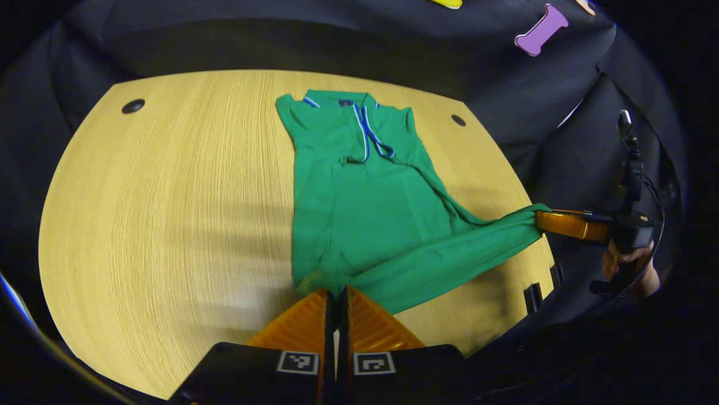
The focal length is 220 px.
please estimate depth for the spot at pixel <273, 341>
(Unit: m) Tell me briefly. The estimated depth of the spot at pixel <273, 341> from the camera is 0.079 meters.
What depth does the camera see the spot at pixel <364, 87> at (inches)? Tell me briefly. The spot at pixel <364, 87> sits 19.6 inches from the camera.
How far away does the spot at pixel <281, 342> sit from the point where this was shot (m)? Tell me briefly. The distance between the lens and the spot at pixel <281, 342> is 0.078 meters.
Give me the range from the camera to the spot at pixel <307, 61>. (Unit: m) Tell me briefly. In camera coordinates, the spot at pixel <307, 61> has a depth of 0.429 meters.
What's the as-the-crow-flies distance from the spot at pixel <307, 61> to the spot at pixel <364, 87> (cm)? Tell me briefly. From the spot at pixel <307, 61> to the spot at pixel <364, 87> it is 17.0 centimeters.
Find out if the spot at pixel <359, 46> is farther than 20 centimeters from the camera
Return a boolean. True
